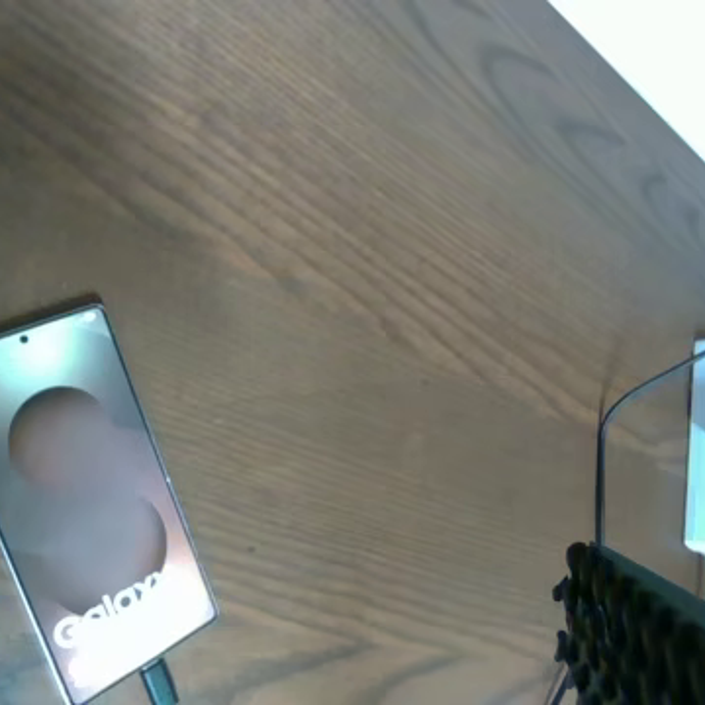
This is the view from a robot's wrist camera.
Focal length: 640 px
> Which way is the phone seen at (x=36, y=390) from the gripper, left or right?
left
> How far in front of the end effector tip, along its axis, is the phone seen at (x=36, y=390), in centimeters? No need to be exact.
17 cm
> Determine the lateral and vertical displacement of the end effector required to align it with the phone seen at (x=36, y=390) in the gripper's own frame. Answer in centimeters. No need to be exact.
10 cm to the left and 6 cm down
